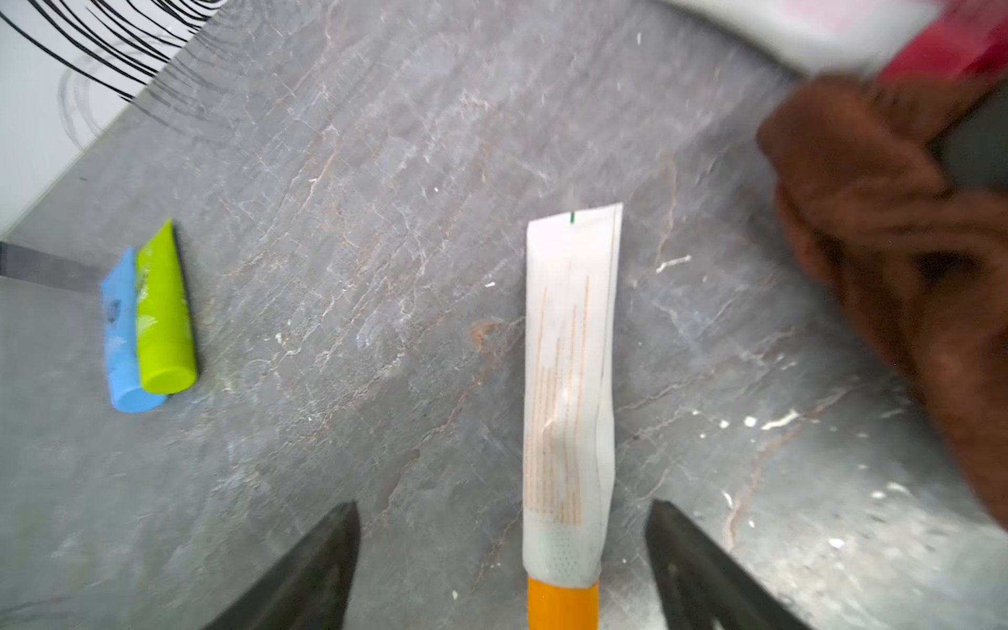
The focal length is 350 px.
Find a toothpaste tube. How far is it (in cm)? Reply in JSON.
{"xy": [570, 382], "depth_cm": 14.6}
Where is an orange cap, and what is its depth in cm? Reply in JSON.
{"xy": [562, 601], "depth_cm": 13.1}
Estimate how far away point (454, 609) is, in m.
0.168
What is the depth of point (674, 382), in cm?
15.7
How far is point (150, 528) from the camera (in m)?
0.247
